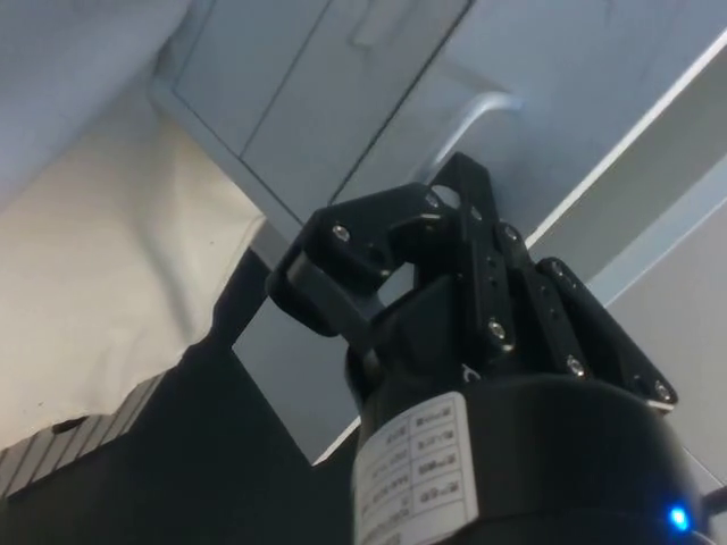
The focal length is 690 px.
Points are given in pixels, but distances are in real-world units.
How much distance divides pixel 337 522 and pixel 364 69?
982mm

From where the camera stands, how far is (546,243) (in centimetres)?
39.4

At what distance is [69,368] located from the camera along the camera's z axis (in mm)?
790

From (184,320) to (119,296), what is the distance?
6.65 inches

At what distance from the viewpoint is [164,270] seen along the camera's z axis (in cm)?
76.3

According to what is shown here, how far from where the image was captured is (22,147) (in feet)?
1.493

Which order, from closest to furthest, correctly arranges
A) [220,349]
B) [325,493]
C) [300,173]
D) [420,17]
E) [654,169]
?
[654,169] < [420,17] < [300,173] < [220,349] < [325,493]

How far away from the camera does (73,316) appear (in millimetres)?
706

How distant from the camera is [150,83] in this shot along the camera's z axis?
20.33 inches

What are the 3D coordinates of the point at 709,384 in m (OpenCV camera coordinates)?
(0.591, 0.171, 1.199)

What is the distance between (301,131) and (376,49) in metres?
0.077

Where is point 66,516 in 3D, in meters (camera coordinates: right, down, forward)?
(-0.434, 0.336, 1.011)

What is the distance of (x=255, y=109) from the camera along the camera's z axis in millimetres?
480

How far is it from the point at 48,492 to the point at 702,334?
106.8cm

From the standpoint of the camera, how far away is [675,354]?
1.214 meters

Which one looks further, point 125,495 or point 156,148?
point 125,495

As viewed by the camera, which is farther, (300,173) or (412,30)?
(300,173)

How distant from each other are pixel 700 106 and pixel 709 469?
1.092 meters

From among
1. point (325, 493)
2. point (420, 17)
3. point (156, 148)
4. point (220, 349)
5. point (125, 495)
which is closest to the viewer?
point (420, 17)

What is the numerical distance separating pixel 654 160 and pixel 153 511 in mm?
967

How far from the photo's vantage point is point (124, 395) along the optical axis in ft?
3.093

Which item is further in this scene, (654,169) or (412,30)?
(412,30)

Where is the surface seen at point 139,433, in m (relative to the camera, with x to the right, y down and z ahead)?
(-0.368, 0.241, 1.131)
